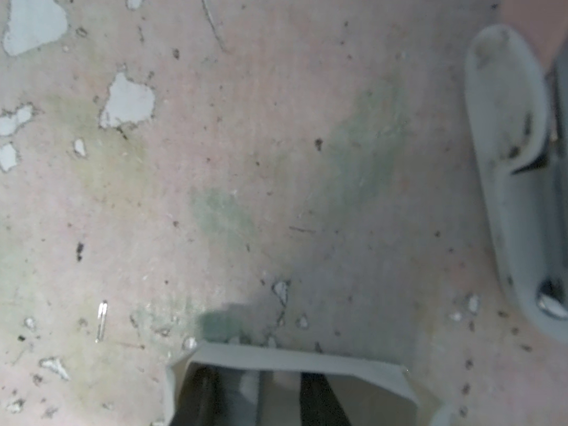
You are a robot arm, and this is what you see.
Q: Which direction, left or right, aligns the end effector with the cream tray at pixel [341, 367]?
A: Right
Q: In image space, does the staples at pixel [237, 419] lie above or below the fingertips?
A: Below
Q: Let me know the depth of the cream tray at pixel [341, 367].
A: Roughly 9.0 centimetres
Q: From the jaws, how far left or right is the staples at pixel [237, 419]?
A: 0.3 centimetres left
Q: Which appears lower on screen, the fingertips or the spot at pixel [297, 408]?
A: The spot at pixel [297, 408]
